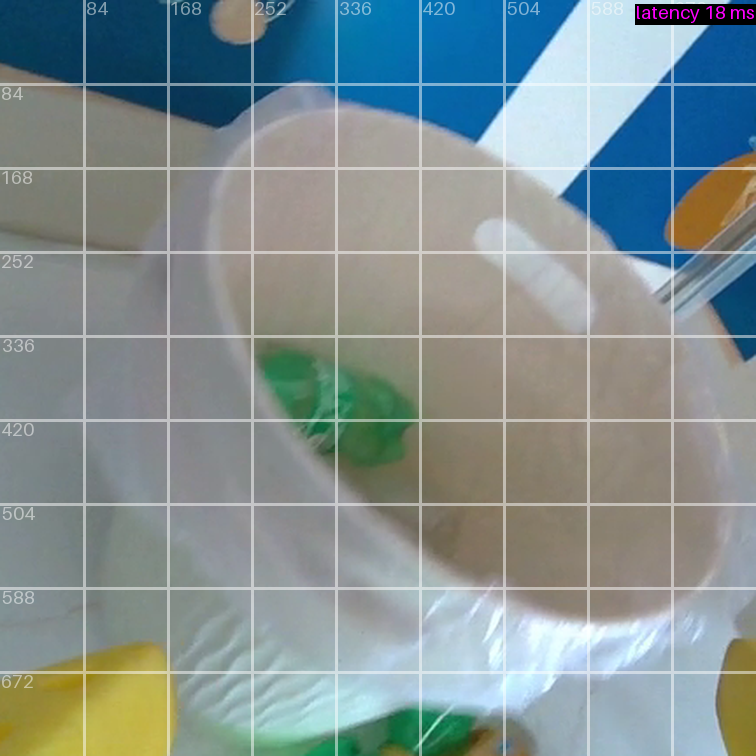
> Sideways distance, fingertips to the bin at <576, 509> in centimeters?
7.9 cm to the right
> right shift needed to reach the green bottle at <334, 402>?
no
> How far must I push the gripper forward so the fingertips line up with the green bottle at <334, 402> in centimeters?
about 30.3 cm
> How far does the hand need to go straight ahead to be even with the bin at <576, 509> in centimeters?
about 27.0 cm
